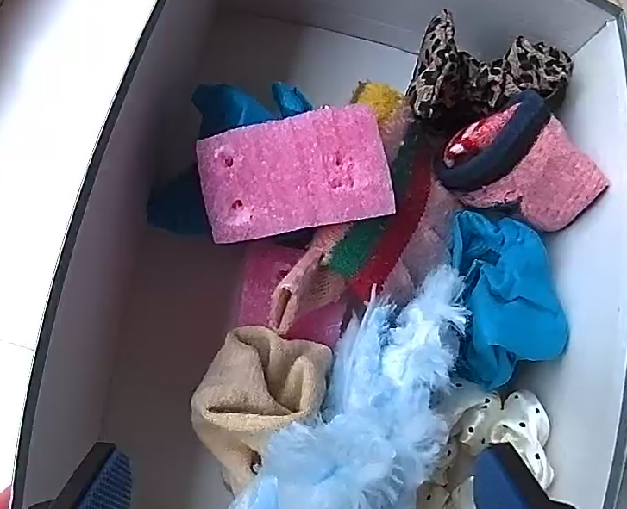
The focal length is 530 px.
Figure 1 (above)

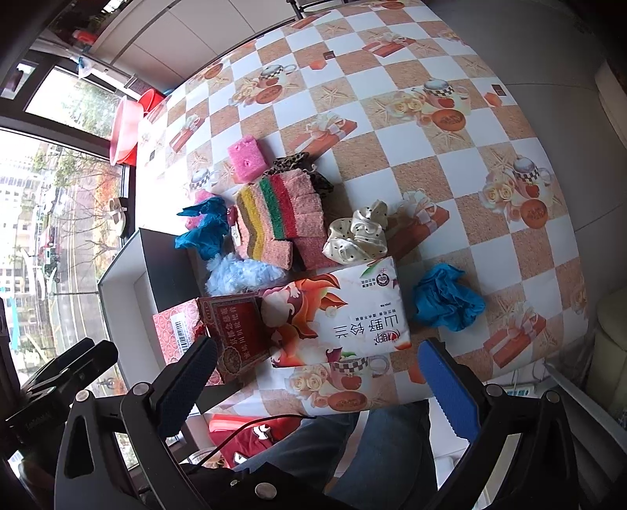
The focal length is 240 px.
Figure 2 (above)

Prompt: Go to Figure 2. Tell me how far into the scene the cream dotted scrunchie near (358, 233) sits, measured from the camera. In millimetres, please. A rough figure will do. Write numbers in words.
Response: two hundred forty-two millimetres

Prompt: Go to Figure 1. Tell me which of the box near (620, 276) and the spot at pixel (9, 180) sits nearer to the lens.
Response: the box near (620, 276)

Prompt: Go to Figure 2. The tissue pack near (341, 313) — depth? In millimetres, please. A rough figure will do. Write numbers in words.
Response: two hundred thirty millimetres

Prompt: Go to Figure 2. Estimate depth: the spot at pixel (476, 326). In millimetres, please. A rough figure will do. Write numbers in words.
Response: two hundred forty-one millimetres

